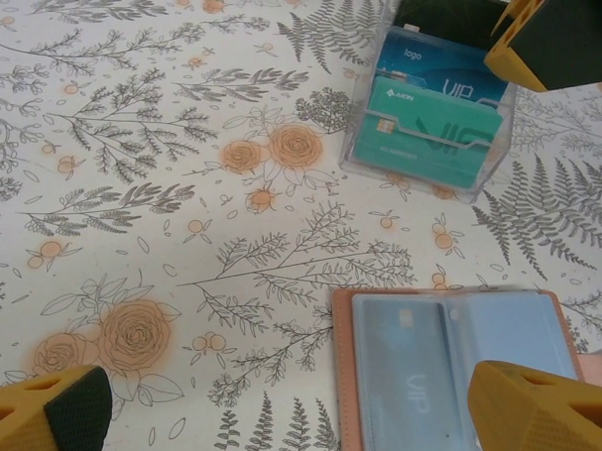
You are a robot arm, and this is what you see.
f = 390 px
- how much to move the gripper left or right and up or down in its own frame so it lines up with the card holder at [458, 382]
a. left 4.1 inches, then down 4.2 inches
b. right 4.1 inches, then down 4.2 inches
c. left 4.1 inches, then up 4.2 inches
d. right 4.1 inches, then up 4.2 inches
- b.
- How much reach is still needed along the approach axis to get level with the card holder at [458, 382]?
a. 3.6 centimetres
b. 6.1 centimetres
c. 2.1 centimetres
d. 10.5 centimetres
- d.
